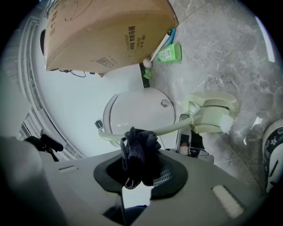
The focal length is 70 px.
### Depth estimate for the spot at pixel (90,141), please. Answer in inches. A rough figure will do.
55 in

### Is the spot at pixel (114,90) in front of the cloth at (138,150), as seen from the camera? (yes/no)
no

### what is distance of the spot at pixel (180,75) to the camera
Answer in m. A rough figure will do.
0.28 m

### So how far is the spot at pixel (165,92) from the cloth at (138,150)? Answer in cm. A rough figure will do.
54 cm

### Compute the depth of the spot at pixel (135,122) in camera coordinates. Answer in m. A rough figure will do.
0.39 m

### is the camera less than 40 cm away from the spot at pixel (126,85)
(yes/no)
no

